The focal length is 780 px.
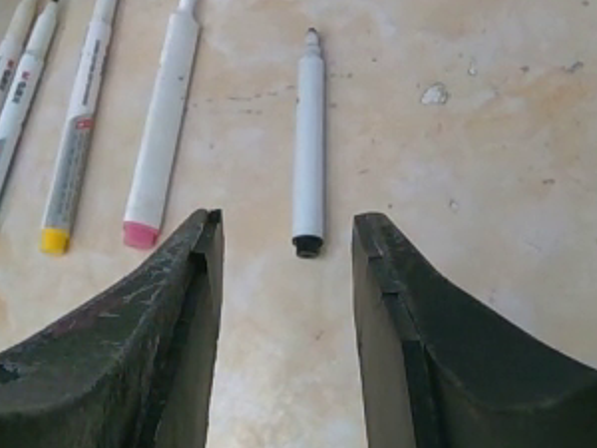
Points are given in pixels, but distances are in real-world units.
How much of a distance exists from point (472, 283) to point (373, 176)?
48 millimetres

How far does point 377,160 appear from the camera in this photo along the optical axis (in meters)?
0.251

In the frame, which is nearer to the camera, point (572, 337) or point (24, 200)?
point (572, 337)

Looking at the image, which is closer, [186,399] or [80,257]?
[186,399]

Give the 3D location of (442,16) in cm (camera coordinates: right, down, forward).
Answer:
(4.9, -7.0, 25.9)

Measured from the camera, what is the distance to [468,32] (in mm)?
252

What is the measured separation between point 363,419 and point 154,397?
5.75 inches

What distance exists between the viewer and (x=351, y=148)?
0.843 ft

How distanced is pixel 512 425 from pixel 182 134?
256 mm

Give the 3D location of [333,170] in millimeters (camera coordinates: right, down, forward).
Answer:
(12, -18, 257)

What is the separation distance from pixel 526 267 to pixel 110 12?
8.13 inches

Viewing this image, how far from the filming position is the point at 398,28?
26.5cm

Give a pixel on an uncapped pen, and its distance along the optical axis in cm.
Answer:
(309, 144), 25.7 cm

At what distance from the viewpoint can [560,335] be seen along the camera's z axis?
21.0cm

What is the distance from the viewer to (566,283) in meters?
0.213

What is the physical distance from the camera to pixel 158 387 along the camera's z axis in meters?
0.091

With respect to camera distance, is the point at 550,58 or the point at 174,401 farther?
the point at 550,58

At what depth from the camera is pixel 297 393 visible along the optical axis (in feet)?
0.777
